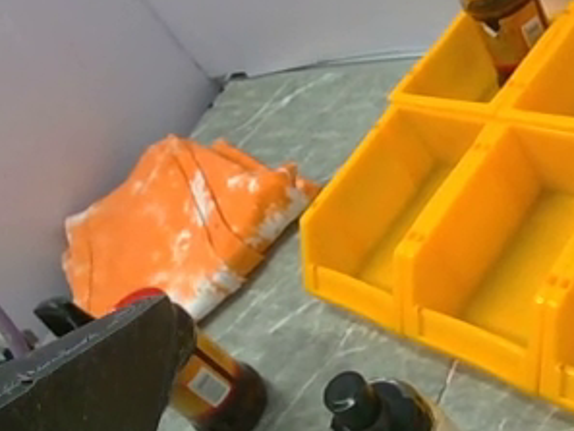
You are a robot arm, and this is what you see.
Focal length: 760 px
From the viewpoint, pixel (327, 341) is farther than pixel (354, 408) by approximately 24.0 centimeters.
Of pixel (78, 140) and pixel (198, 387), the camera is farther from pixel (78, 140).
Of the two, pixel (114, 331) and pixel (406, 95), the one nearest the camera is pixel (114, 331).
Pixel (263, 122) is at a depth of 92.2 centimeters.
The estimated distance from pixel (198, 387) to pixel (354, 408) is 21.8 centimeters.
